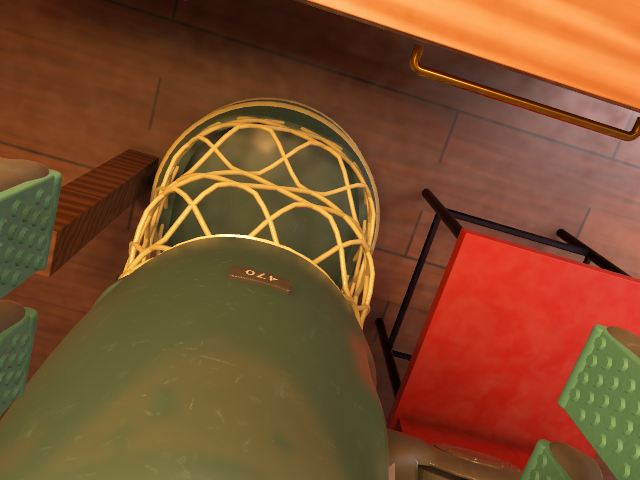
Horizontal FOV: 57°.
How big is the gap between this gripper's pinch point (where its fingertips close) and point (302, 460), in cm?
26.0

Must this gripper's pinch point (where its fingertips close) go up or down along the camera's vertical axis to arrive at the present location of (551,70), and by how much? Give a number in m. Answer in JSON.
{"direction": "up", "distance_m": 0.222}

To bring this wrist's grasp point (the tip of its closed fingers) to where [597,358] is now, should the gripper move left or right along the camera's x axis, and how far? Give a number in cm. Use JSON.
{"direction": "right", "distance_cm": 6.0}

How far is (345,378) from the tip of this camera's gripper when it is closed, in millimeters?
355

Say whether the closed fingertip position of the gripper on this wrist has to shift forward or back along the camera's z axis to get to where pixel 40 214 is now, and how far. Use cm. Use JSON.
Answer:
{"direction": "back", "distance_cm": 2.0}

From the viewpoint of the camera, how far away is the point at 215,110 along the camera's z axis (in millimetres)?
1478

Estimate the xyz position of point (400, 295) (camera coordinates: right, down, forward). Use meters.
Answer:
(0.231, 0.159, 1.690)

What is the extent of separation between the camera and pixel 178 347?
0.420m

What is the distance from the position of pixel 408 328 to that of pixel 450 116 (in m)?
0.615

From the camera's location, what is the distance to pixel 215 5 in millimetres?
1442

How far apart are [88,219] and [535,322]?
88.5cm

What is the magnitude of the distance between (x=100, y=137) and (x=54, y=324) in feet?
1.861

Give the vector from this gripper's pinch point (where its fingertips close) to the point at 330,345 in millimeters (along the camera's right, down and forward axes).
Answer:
(12, 64, 373)

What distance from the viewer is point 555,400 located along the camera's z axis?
4.083ft

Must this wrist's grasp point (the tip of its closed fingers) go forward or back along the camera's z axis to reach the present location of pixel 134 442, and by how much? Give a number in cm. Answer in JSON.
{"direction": "forward", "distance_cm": 21.3}

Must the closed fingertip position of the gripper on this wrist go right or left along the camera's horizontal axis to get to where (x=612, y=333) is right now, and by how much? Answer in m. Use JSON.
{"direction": "right", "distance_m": 0.063}

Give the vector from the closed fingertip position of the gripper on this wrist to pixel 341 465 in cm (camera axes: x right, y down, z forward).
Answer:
(1.7, 12.1, 25.5)

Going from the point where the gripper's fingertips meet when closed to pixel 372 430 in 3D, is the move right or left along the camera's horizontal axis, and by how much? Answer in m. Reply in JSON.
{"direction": "right", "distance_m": 0.042}

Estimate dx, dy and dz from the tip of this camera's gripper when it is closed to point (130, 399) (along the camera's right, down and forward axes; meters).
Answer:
(-0.116, 0.075, 0.243)

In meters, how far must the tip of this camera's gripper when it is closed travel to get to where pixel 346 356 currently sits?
0.389
